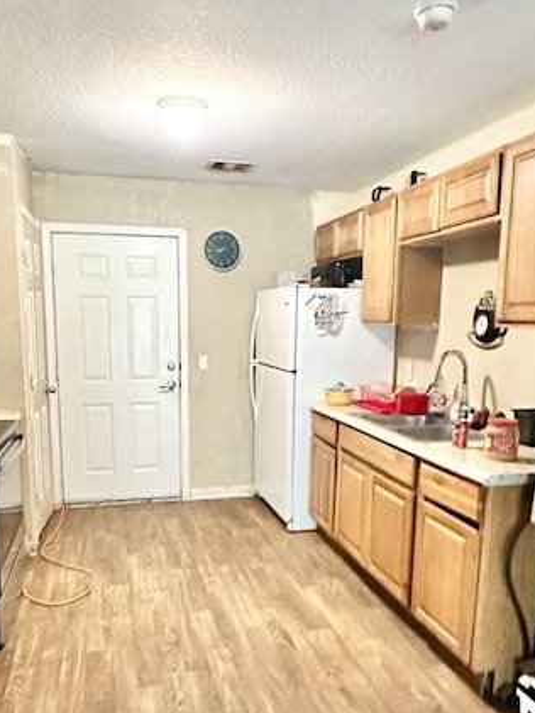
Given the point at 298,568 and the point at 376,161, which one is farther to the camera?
the point at 376,161

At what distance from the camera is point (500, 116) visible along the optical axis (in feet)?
9.97

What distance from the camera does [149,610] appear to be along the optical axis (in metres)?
2.78

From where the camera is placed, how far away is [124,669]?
7.49 ft

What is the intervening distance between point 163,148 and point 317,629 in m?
2.83

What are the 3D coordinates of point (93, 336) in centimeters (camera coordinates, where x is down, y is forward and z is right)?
(-13, 427, -130)

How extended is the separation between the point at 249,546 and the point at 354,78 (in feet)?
8.71

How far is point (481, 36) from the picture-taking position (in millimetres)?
2186

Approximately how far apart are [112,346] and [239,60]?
247cm

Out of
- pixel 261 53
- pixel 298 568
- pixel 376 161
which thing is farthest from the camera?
pixel 376 161

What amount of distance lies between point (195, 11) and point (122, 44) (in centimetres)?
38

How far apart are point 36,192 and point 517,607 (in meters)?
3.86

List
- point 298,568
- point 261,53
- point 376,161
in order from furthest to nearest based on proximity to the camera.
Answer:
point 376,161 → point 298,568 → point 261,53

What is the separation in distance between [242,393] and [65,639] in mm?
2468

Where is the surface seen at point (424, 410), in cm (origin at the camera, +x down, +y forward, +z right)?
(34, 337, 90)

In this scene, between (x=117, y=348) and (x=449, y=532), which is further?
(x=117, y=348)

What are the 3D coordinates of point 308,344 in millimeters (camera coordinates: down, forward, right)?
(-54, 3811, 263)

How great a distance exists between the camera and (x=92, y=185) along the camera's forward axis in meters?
4.24

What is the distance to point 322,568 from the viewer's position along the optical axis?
3.31 m

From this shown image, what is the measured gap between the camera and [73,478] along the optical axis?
431 centimetres

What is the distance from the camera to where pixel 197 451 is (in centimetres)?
457

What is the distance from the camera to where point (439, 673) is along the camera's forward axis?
91.9 inches

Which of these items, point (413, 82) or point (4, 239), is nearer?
point (413, 82)
